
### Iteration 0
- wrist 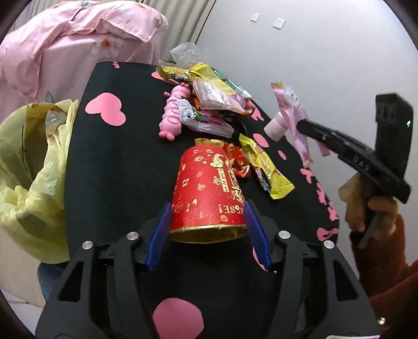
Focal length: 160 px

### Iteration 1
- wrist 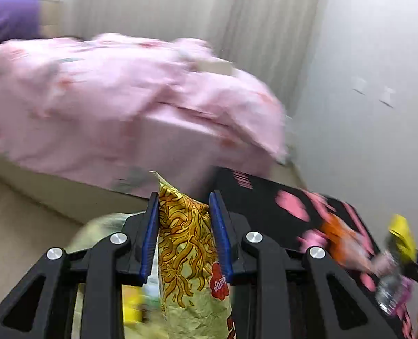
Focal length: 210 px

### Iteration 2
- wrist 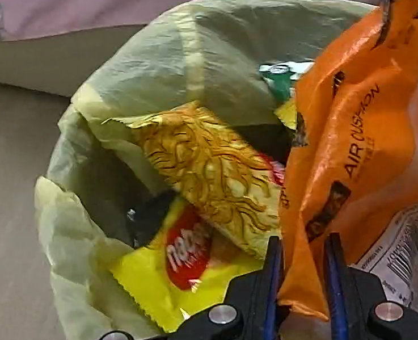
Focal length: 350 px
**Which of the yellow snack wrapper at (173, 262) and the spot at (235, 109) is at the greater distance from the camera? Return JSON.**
{"estimate": "spot at (235, 109)"}

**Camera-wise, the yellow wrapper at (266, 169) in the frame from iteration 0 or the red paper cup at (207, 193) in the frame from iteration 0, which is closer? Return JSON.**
{"estimate": "red paper cup"}

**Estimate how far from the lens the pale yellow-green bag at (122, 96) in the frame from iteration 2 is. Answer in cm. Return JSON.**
{"estimate_cm": 15.0}

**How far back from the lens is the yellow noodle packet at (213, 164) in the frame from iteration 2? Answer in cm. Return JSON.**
{"estimate_cm": 13.1}

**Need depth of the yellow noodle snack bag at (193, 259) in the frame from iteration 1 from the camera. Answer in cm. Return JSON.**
{"estimate_cm": 10.2}

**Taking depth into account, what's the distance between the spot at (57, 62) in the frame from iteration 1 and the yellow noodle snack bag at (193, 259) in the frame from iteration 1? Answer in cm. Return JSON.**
{"estimate_cm": 54.2}

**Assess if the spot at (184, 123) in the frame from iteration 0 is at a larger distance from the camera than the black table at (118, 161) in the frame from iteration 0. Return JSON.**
{"estimate": true}

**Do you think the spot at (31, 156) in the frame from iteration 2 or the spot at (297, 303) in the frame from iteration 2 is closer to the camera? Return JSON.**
{"estimate": "spot at (297, 303) in the frame from iteration 2"}

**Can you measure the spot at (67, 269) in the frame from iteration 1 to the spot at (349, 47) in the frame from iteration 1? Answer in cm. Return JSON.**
{"estimate_cm": 187.4}

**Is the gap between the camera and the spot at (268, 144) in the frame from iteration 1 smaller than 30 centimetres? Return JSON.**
{"estimate": false}

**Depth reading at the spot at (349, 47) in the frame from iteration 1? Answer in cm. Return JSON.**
{"estimate_cm": 117.3}

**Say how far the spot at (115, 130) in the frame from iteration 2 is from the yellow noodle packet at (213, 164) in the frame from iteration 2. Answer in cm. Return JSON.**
{"estimate_cm": 4.5}

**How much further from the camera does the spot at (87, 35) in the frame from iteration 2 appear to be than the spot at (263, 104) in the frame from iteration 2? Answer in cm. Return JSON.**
{"estimate_cm": 43.2}

